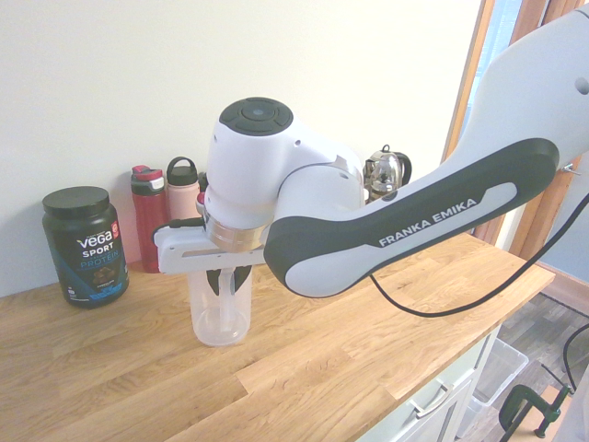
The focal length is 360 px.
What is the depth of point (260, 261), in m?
0.53
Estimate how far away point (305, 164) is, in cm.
37.2
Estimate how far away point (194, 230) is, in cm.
45.4
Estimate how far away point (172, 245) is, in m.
0.44
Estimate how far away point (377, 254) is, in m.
0.31
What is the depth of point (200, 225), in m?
0.45
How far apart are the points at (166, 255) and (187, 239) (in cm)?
3.7
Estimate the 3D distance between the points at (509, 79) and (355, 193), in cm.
15.9
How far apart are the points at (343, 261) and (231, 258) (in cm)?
22.8
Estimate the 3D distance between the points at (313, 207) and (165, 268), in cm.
24.9
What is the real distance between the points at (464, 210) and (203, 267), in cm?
34.5
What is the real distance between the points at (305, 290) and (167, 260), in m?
0.21
